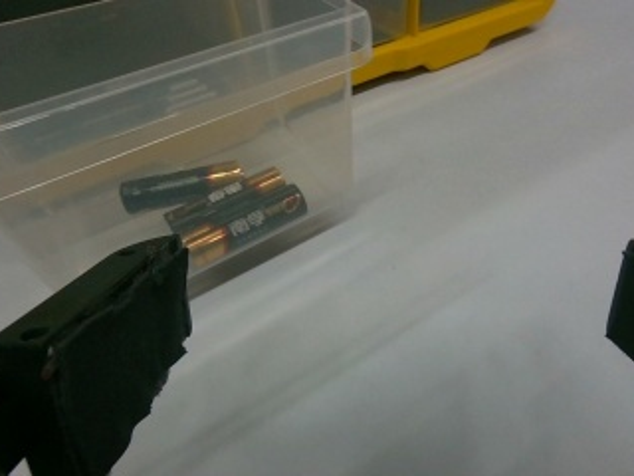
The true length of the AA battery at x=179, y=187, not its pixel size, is 3.8 centimetres.
